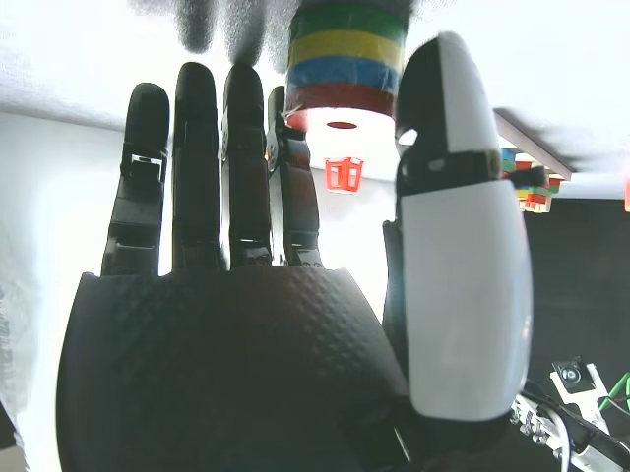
In this image, the depth of the point at <502, 89> is roughly 15.9 centimeters.
The distance from the camera to the point at <559, 173> is 31.8 centimeters.
Checking the point at <328, 236> against the point at <47, 273>, the one with less depth is the point at <47, 273>.
The camera sees the point at <576, 150> at a depth of 26.2 centimeters.
Along the camera's viewing axis, the point at <361, 224> is 59.6 centimeters out.
Along the camera's viewing axis, the point at <609, 221> is 65.0 centimeters out.
